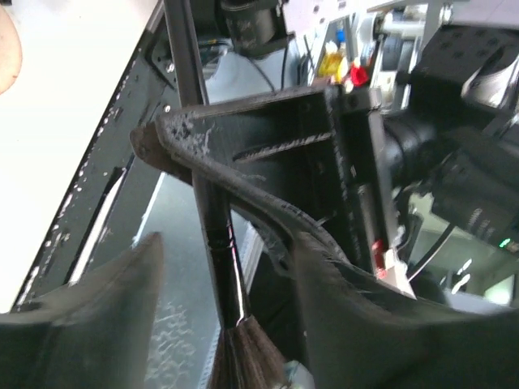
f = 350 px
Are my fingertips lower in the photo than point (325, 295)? no
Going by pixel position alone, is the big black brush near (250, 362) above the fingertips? no
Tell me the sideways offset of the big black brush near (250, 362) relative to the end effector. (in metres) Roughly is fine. 0.01 m right
